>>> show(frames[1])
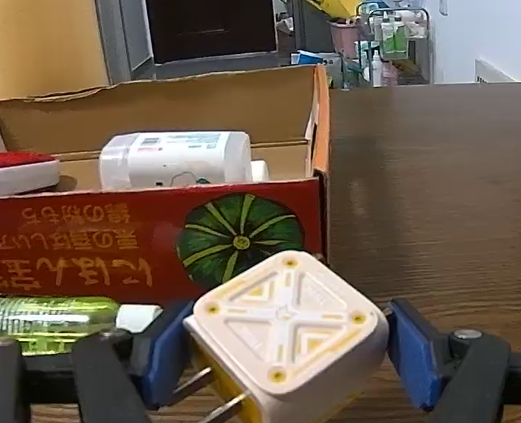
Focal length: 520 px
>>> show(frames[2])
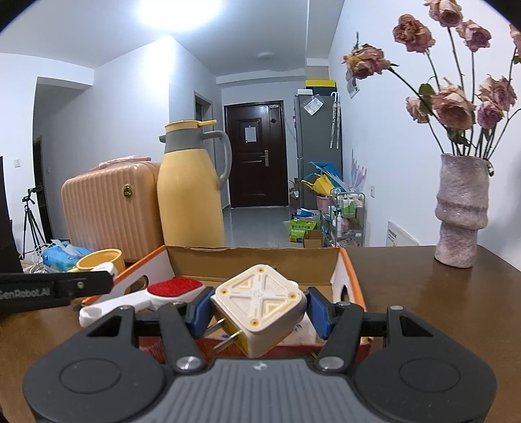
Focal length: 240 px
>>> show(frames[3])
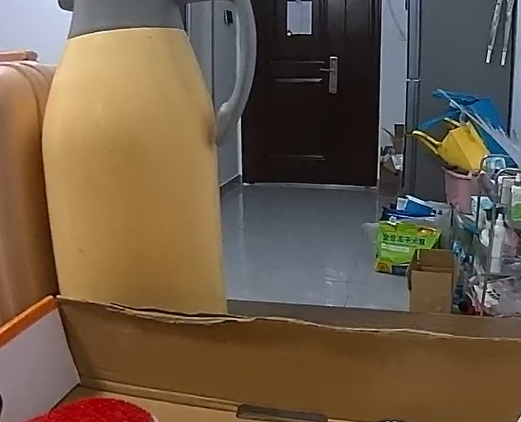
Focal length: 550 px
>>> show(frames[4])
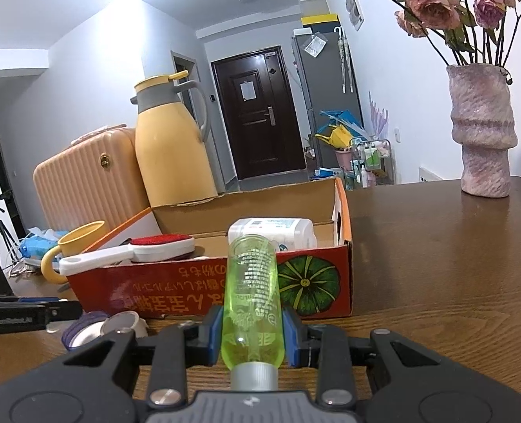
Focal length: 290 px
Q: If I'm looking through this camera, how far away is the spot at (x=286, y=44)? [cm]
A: 408 cm
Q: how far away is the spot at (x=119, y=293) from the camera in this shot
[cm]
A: 28 cm
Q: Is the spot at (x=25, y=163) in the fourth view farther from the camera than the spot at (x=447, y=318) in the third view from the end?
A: Yes
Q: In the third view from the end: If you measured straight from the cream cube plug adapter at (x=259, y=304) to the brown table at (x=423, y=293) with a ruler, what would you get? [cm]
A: 37 cm
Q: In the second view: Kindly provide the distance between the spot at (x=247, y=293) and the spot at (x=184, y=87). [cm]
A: 345 cm
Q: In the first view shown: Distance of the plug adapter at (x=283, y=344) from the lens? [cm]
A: 12 cm
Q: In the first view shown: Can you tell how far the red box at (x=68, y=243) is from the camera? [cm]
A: 24 cm
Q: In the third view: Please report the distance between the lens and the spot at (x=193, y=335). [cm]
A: 33 cm
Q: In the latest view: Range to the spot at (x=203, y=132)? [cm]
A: 54 cm
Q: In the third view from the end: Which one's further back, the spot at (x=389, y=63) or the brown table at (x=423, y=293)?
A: The brown table at (x=423, y=293)
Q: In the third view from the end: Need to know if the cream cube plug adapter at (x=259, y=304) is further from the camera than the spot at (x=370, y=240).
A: No
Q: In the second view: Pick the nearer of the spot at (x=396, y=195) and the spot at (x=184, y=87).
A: The spot at (x=396, y=195)
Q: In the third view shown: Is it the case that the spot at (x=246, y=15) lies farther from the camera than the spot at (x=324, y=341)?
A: Yes
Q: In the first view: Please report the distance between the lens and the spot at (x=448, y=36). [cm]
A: 166 cm
